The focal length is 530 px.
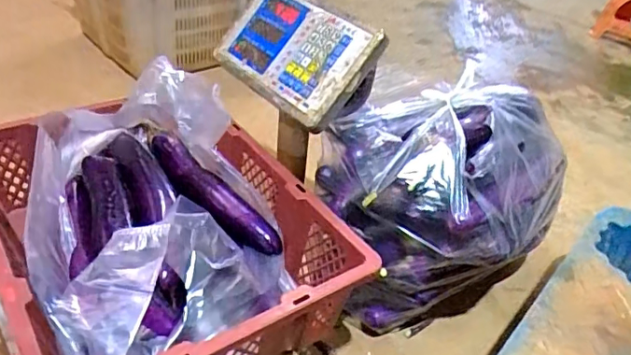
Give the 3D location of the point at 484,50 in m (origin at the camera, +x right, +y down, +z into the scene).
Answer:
(0.528, -0.394, 1.657)

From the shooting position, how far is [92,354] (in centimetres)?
46.7

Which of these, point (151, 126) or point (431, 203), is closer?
point (431, 203)

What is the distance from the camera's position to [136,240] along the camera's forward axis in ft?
1.646

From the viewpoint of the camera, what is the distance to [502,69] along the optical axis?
1.541 meters

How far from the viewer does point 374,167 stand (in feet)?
2.187

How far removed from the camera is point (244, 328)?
1.606 ft

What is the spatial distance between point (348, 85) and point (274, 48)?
0.428 feet

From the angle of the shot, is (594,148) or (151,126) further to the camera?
(594,148)

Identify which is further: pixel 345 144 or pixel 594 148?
pixel 594 148

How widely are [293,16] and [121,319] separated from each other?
0.447 m

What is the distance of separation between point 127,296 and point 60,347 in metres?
0.098

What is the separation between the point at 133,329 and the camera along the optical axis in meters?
0.449

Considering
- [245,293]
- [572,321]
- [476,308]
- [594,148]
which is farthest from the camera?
[594,148]

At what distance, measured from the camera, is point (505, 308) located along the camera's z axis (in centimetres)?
81.0

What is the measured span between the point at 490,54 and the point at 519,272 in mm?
966

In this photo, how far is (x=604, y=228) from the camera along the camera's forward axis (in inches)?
30.62

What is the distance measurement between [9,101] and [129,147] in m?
0.740

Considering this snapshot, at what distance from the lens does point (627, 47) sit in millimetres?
1799

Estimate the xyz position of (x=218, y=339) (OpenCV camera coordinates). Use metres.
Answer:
(-0.088, 0.147, 0.483)

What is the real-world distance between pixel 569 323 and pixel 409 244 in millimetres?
208

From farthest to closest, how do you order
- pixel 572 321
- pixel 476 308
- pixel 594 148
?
pixel 594 148 → pixel 476 308 → pixel 572 321

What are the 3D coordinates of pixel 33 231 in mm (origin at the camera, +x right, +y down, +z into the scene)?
(-266, 51, 500)
